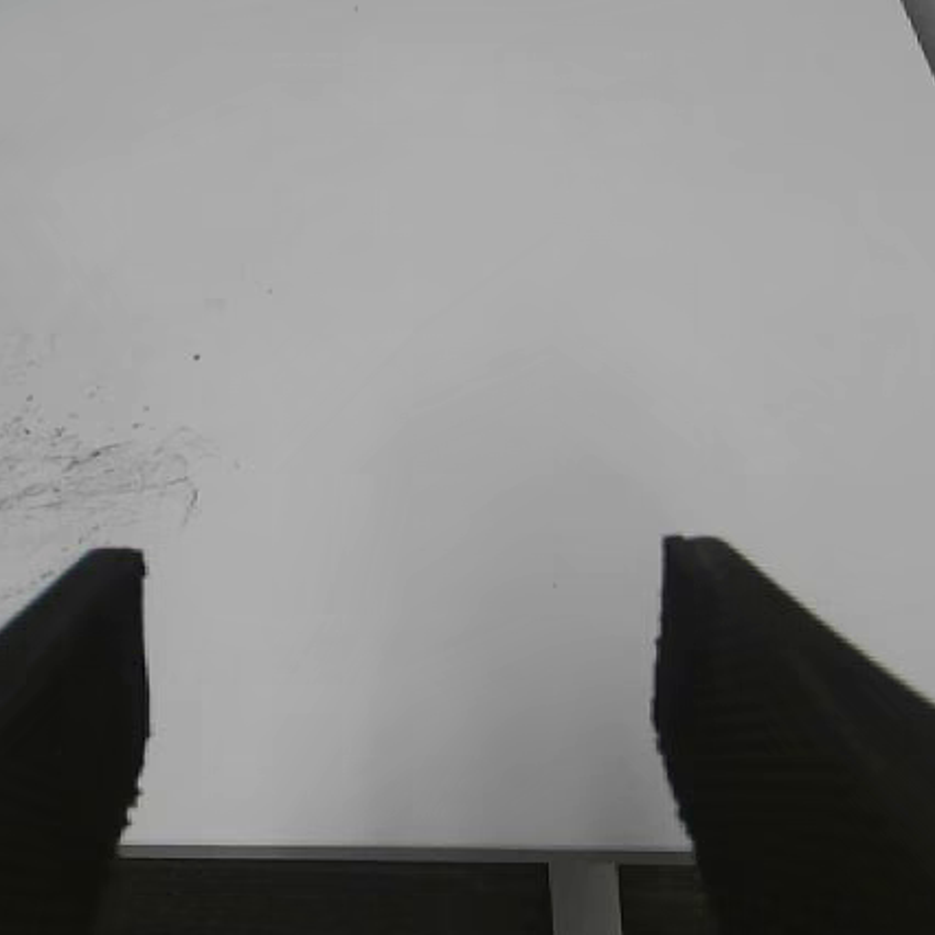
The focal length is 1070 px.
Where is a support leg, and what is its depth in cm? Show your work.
Position in the image: (587, 911)
Edges: (551, 914), (619, 910)
Apparent span = √((619 − 551)² + (914 − 910)²) = 68 px
Actual span ≈ 5.9 cm
Distance = focal length × actual span ÷ apparent span = 1070 × 5.9 ÷ 68 = 92.8 cm
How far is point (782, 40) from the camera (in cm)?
56.3
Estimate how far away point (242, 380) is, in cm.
43.4
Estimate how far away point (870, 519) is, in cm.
39.6
